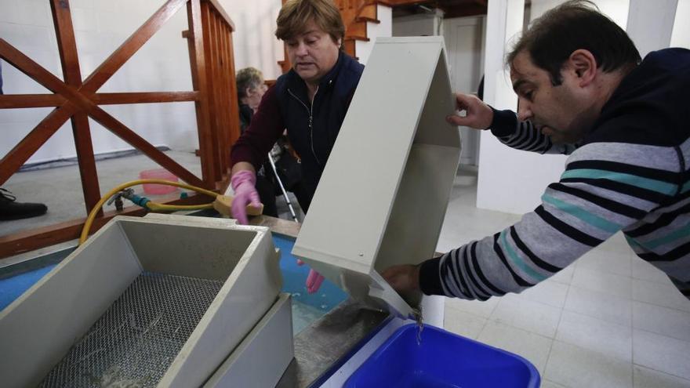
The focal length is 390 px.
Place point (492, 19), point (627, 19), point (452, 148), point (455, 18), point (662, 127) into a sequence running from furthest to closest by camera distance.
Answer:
1. point (455, 18)
2. point (492, 19)
3. point (627, 19)
4. point (452, 148)
5. point (662, 127)

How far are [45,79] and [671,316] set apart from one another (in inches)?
122

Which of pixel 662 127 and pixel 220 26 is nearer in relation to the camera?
pixel 662 127

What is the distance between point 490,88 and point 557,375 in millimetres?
2478

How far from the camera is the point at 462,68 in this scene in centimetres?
538

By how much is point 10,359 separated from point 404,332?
0.68m

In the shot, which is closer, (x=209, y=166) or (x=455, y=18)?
(x=209, y=166)

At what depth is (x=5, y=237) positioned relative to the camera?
1446 mm

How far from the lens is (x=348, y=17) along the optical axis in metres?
3.92

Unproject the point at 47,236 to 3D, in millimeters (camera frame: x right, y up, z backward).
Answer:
(-1171, -167, -1522)

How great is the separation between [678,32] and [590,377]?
249 centimetres

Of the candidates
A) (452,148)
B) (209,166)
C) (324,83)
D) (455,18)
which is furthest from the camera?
(455,18)

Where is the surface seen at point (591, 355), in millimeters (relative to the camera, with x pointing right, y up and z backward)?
(1125, -737, -1766)

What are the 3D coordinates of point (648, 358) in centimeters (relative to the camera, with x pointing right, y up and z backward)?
(136, -74, -174)

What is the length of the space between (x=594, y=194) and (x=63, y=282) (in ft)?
2.87

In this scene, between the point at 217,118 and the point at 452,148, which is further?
the point at 217,118

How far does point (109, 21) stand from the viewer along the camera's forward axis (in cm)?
376

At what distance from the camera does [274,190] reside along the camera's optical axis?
271cm

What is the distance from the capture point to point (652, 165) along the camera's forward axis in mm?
553

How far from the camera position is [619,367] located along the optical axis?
169 cm

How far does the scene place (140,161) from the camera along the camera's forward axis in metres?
4.04

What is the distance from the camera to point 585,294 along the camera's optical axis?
7.41 ft

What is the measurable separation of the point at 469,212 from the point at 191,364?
348 centimetres
